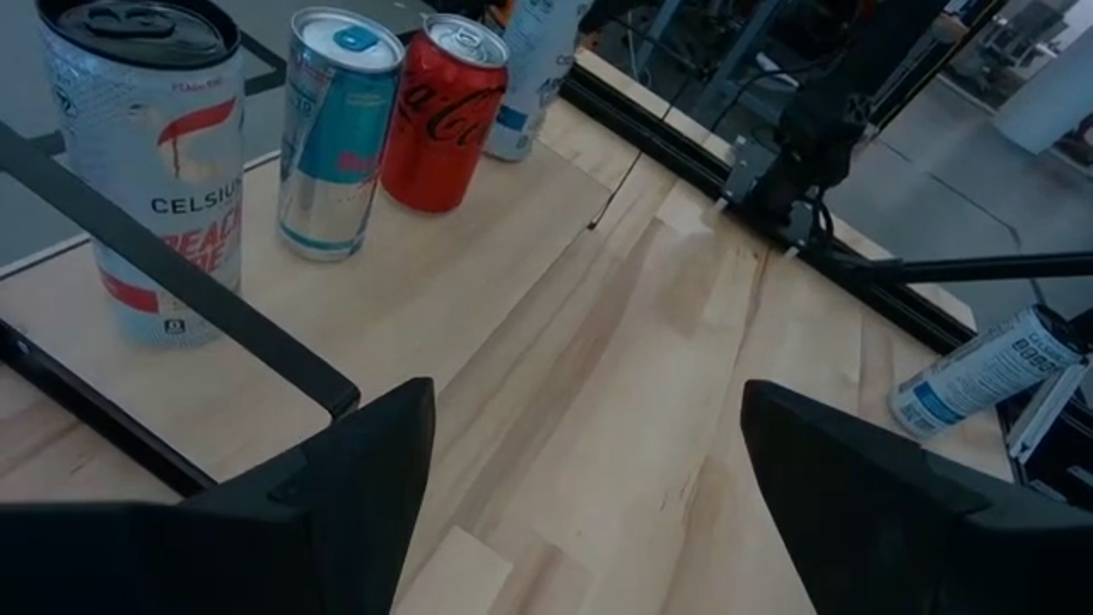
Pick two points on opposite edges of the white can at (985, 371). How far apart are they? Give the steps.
True size ≈ 5.6 cm
Edge pixels: (970, 342), (1001, 400)
Size in the image = √((1001 − 970)² + (400 − 342)²) = 66 px
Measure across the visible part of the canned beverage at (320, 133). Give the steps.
True size ≈ 5.1 cm
Edge pixels: (283, 130), (385, 140)
Size in the image = √((385 − 283)² + (140 − 130)²) = 102 px
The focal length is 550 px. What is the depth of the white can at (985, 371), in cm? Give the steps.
Distance = focal length × true size ÷ size in the image = 550 × 5.6 ÷ 66 = 46.7 cm
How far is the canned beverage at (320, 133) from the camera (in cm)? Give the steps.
Distance = focal length × true size ÷ size in the image = 550 × 5.1 ÷ 102 = 27.5 cm
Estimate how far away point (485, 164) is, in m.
0.48
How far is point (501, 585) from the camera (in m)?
0.31
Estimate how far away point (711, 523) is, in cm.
39.7
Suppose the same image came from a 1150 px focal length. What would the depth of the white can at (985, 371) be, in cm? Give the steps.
Distance = focal length × true size ÷ size in the image = 1150 × 5.6 ÷ 66 = 97.6 cm
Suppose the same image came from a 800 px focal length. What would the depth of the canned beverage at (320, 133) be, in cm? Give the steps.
Distance = focal length × true size ÷ size in the image = 800 × 5.1 ÷ 102 = 40.0 cm
